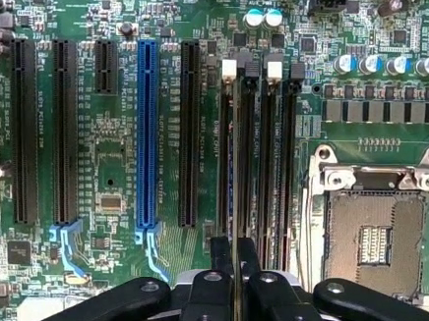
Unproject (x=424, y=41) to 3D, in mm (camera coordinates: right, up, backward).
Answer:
(105, 59, -192)

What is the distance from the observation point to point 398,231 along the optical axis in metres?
0.202

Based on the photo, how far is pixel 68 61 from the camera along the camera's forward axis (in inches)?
7.09

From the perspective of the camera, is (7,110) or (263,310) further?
(7,110)

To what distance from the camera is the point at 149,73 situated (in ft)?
0.592

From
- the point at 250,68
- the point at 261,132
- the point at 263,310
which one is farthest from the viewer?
the point at 261,132

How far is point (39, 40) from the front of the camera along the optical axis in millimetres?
185

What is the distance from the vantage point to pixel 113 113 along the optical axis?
19.1 cm

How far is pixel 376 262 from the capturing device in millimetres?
204

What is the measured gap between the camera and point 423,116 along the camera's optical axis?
0.623 feet

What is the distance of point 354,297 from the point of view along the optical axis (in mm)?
103

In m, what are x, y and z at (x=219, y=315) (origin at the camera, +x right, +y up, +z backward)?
(0.001, -0.035, -0.090)

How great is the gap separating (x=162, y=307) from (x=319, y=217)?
0.119 m

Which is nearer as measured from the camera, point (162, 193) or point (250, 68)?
point (250, 68)

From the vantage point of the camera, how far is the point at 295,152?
19.6 centimetres

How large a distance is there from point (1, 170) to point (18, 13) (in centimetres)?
7.8

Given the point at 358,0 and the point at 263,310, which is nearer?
the point at 263,310

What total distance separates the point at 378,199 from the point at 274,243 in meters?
0.057

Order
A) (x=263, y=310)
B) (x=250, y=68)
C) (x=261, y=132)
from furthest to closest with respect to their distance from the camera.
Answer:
1. (x=261, y=132)
2. (x=250, y=68)
3. (x=263, y=310)

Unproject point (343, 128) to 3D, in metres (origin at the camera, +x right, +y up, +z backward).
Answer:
(0.064, 0.016, -0.196)

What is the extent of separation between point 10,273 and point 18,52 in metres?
0.113

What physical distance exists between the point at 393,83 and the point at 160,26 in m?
0.120

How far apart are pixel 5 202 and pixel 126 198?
6.2 centimetres
